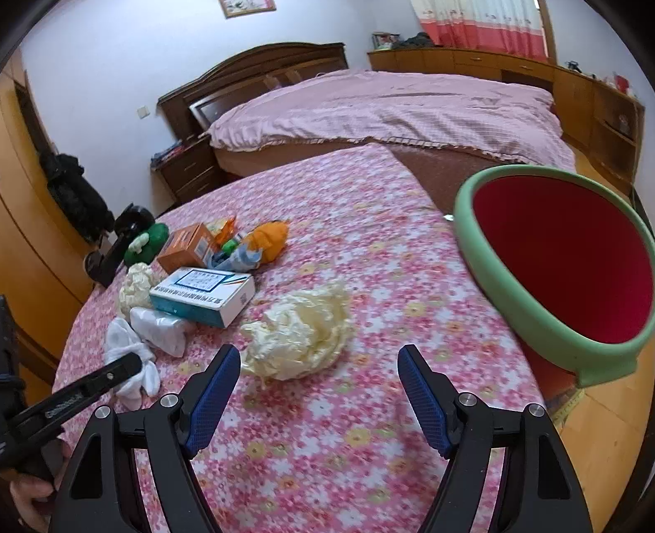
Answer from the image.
distance from camera to the teal box located at (203, 295) ... 178 mm
depth separation pixel (213, 443) to pixel (151, 293) ... 62 mm
the teal box located at (203, 295)–the crumpled yellow paper located at (300, 332) distance ... 95 mm
distance between pixel (109, 255) and pixel (319, 362) ... 405 mm
